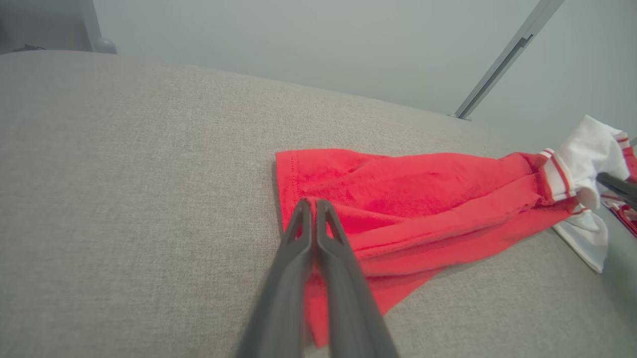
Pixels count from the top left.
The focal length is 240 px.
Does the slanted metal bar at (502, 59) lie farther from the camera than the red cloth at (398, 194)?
yes
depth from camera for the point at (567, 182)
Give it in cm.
22.3 centimeters
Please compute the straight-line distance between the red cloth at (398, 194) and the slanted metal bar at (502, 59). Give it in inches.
27.9 inches
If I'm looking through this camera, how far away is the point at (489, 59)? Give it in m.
0.647 meters
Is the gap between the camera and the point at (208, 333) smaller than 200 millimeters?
yes
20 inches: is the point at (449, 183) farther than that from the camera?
no
